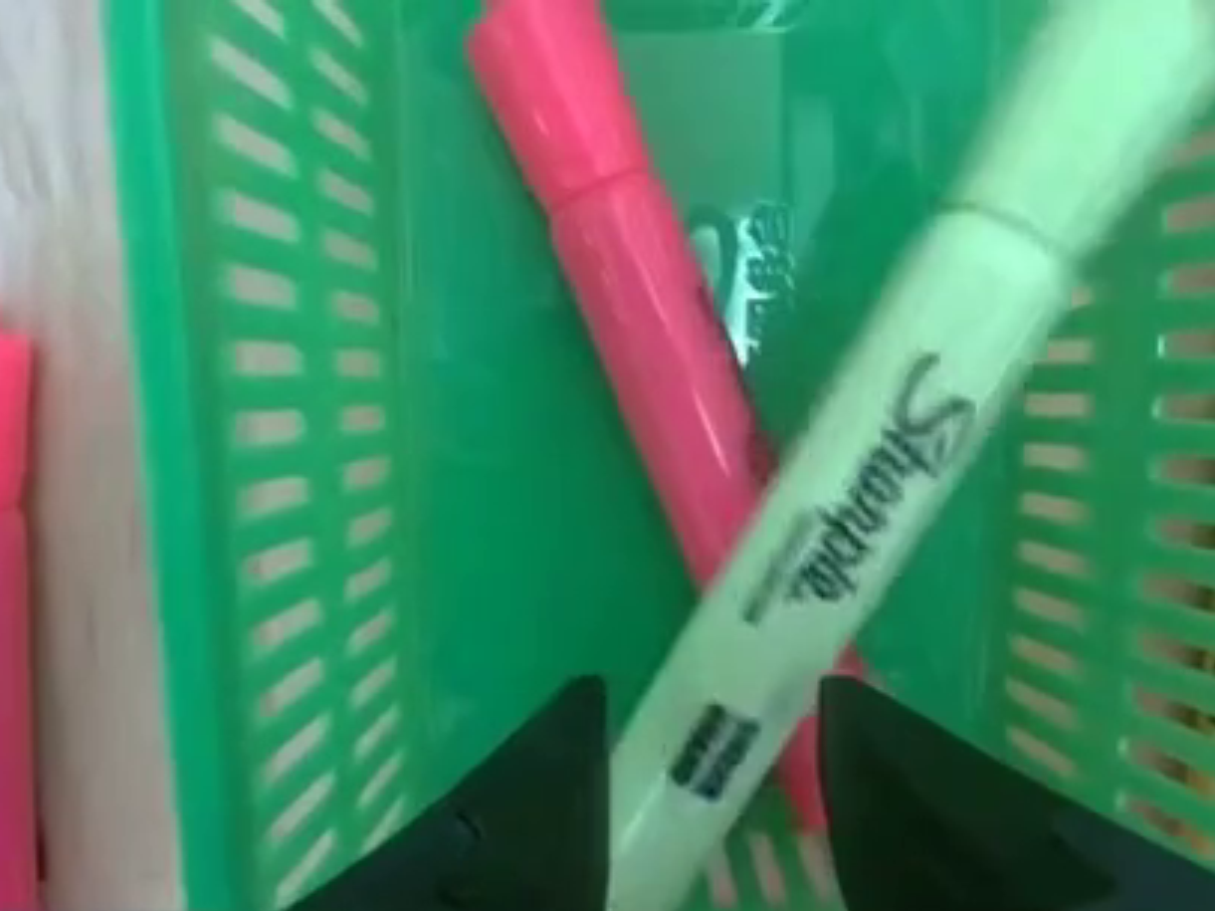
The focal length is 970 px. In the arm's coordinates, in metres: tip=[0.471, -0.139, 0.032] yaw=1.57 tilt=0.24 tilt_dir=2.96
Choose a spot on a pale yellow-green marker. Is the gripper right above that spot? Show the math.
Pale yellow-green marker: pixel (858, 509)
Going straight down, the gripper lands at: (715, 707)
Error right in the image: about 0.014 m
Error up in the image: about 0.023 m
Image right, in the arm's axes = (cos(yaw), sin(yaw)) = (cos(1.57), sin(1.57)) = (0.001, 1.000)
Image up, in the arm's axes = (-sin(yaw), cos(yaw)) = (-1.000, 0.001)
Move = error right * image right + error up * image up = 0.014 * (0.001, 1.000) + 0.023 * (-1.000, 0.001) = (-0.023, 0.014) m
Target = tip + move = (0.471, -0.139) + (-0.023, 0.014) = (0.448, -0.125) m
Distance to move = sqrt((-0.023)^2 + 0.014^2) = 0.027 m
Lined up (within 0.02 m)? 0.027 >= 0.02, so no
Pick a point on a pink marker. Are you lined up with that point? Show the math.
Pink marker: pixel (619, 273)
Going straight down, the gripper lands at: (715, 707)
Error right in the image: about -0.010 m
Error up in the image: about 0.051 m
Image right, in the arm's axes = (cos(yaw), sin(yaw)) = (cos(1.57), sin(1.57)) = (0.001, 1.000)
Image up, in the arm's axes = (-sin(yaw), cos(yaw)) = (-1.000, 0.001)
Move = error right * image right + error up * image up = -0.010 * (0.001, 1.000) + 0.051 * (-1.000, 0.001) = (-0.051, -0.010) m
Target = tip + move = (0.471, -0.139) + (-0.051, -0.010) = (0.420, -0.149) m
Distance to move = sqrt((-0.051)^2 + (-0.010)^2) = 0.052 m
Lined up (within 0.02 m)? 0.052 >= 0.02, so no
